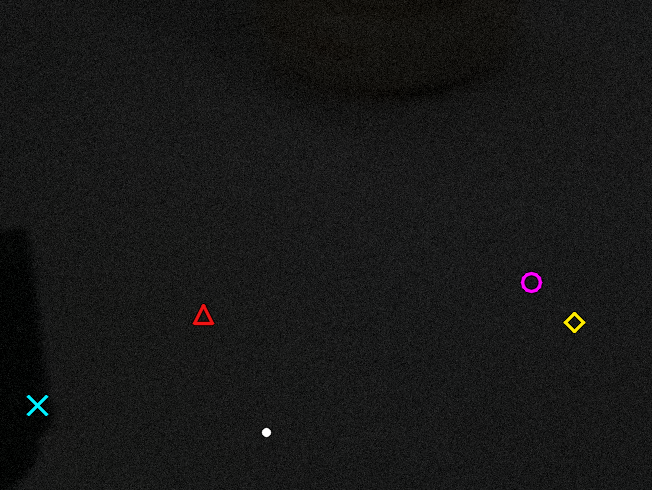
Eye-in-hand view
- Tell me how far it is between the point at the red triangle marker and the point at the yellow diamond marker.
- ~9cm
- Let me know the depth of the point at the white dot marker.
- ~19cm
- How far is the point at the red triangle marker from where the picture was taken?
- ~22cm
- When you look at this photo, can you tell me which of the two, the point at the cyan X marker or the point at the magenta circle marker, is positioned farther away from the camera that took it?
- the point at the magenta circle marker
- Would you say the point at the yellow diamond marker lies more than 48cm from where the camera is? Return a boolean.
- false
